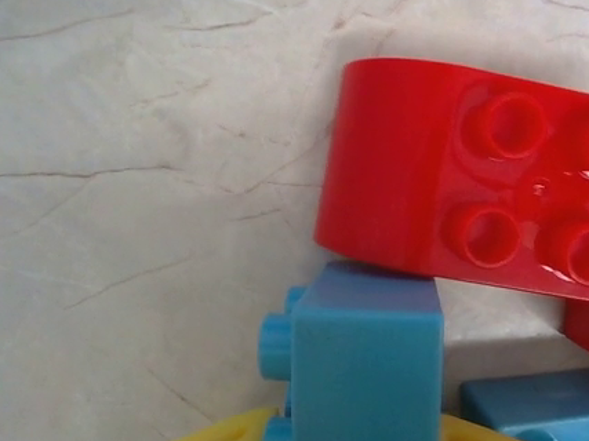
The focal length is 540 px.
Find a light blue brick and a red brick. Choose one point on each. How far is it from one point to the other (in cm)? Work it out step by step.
Light blue brick: at (367, 390), depth ≈ 6.6 cm
Red brick: at (480, 183), depth ≈ 8.3 cm
Difference in the image plane ≈ 3.2 cm
Depth difference = 8.3 − 6.6 = 1.7 cm
Straight-line distance = √(difference in the image plane² + depth difference²) = √(3.2² + 1.7²) = 3.6 cm
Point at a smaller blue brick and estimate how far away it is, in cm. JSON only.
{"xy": [564, 418], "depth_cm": 8.8}
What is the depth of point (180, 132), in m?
0.094
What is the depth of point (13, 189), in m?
0.093
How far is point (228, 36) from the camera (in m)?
0.092
